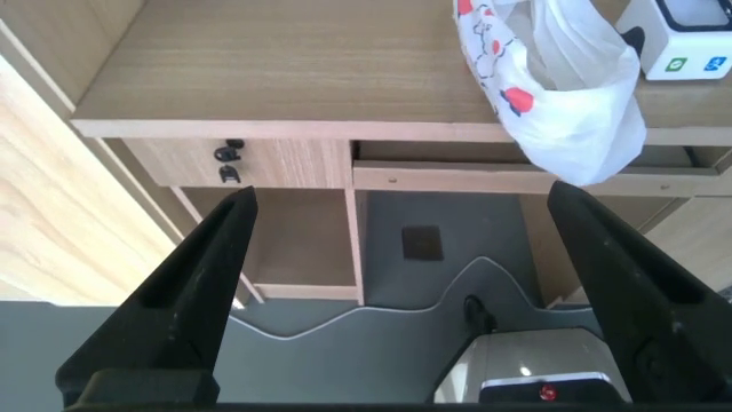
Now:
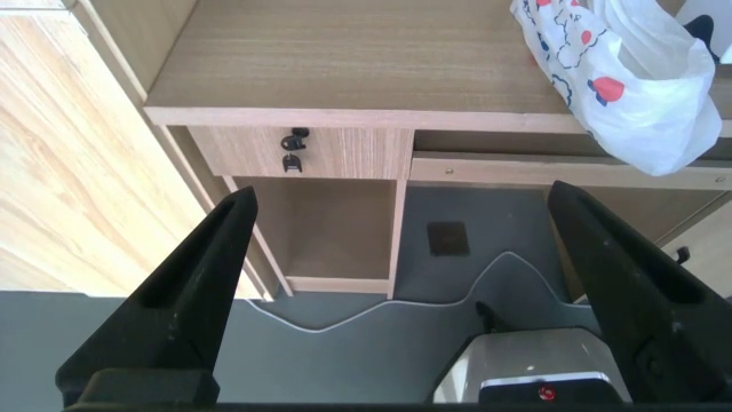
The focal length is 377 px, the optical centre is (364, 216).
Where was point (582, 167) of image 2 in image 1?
[526, 175]
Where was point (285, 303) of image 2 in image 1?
[255, 311]
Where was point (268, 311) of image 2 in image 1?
[239, 319]
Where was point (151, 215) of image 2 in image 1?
[101, 225]
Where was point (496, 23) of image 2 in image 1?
[438, 31]
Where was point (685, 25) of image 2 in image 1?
[622, 34]
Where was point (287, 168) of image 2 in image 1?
[225, 179]
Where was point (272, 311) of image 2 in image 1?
[243, 319]
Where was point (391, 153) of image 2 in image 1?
[330, 163]
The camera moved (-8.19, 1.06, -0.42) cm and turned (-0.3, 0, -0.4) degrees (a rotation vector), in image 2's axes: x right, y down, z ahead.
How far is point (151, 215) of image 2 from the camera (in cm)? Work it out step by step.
Same point in image 1: (101, 225)
Lens distortion: small
With the camera's turn undone = (101, 225) rotated by (0.3, 0, 0.4) degrees = (101, 221)
Shift in x = 101 - 151 = -50 px
Pixels from centre = 101 - 364 = -263 px
Depth = (focal length * move right - pixels from centre * move ahead) / shift = (377 * (-8.19) - (-263) * (-0.42)) / (-50) = (-3087.63 - 110.46) / (-50) = -3198.09 / (-50) = 64.0 cm
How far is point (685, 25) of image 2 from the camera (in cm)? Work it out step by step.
Same point in image 1: (622, 34)
Lens distortion: small
With the camera's turn undone = (622, 34) rotated by (0.3, 0, 0.4) degrees = (624, 33)
Shift in x = 624 - 685 = -61 px
Pixels from centre = 624 - 364 = 260 px
Depth = (focal length * move right - pixels from centre * move ahead) / shift = (377 * (-8.19) - 260 * (-0.42)) / (-61) = (-3087.63 - (-109.2)) / (-61) = -2978.43 / (-61) = 48.8 cm
